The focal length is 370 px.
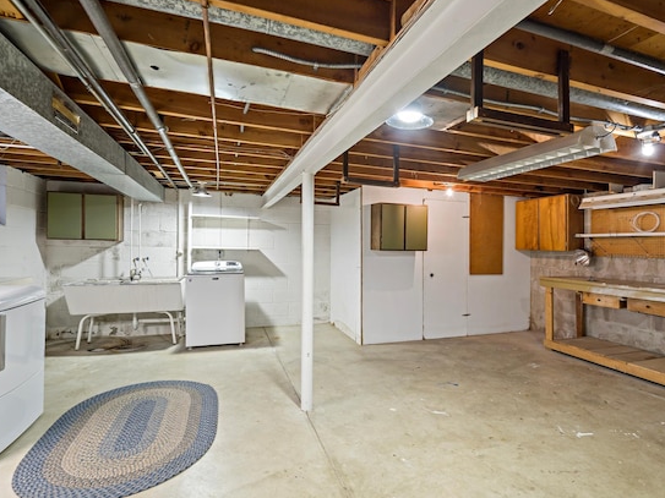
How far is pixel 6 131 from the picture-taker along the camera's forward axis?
6.99 ft

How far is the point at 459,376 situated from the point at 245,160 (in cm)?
304

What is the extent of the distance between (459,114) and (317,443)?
2268 mm

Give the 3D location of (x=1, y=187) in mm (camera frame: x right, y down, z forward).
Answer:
(-3531, -656, 4149)

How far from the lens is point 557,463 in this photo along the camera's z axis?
2.13m

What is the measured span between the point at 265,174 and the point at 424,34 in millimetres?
3336

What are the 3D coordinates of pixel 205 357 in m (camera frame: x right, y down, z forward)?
(-1.46, 1.26, 4.33)

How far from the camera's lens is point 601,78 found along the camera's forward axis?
1768 mm

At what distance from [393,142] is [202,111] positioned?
1.40 metres

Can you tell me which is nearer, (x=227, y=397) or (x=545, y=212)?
(x=227, y=397)

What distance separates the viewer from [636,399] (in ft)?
9.85

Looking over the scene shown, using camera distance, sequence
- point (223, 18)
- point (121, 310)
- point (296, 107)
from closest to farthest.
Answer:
point (223, 18)
point (296, 107)
point (121, 310)

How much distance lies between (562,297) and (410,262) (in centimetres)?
234

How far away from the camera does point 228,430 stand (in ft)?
8.62

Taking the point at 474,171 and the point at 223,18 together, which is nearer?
the point at 223,18

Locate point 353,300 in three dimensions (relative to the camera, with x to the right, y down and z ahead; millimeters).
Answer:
(298, 717, 5095)

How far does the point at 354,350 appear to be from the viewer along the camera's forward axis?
4552 mm

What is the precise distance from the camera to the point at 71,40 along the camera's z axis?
1538 mm

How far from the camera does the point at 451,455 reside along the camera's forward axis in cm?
224

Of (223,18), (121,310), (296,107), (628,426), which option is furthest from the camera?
(121,310)

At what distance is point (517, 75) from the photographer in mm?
1763

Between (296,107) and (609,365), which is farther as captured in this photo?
(609,365)

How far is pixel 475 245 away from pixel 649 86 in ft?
11.7
